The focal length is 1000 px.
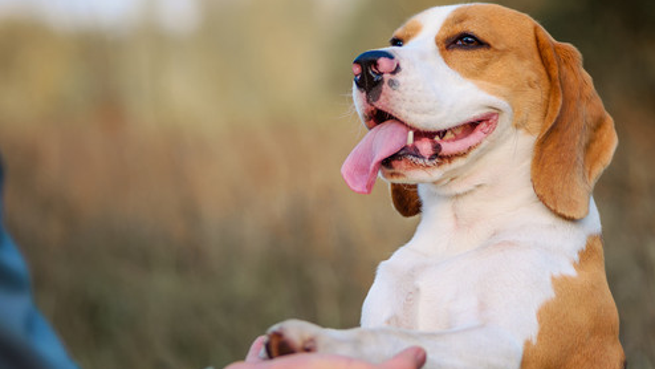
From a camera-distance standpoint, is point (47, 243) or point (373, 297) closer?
point (373, 297)

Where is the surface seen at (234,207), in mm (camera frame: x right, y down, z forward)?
(-672, 167, 7205)

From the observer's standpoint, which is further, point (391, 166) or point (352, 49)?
point (352, 49)

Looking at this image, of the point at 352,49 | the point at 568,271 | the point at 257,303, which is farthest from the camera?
the point at 352,49

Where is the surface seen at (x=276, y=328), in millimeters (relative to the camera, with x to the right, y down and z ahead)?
(-99, 280, 1948)

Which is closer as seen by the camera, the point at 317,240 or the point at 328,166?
the point at 317,240

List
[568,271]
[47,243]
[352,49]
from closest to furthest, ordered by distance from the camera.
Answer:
1. [568,271]
2. [47,243]
3. [352,49]

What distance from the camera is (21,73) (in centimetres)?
1219

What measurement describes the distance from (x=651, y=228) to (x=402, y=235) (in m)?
1.54

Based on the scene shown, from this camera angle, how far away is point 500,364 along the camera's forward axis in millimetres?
2106

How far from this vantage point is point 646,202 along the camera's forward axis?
19.6 feet

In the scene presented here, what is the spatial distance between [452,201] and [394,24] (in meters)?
7.49

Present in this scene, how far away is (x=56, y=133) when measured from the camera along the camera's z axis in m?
8.37

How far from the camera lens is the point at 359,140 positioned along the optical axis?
2.91m

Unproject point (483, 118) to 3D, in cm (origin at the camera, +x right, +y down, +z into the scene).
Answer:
(41, -17, 268)

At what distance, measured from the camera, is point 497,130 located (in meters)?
2.68

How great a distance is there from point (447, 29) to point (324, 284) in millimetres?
3141

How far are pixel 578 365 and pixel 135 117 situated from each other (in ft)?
19.8

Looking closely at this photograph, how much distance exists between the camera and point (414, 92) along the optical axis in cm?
261

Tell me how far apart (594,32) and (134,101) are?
179 inches

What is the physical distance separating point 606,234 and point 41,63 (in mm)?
7225

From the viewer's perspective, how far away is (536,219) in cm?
257

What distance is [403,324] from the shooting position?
2.44m
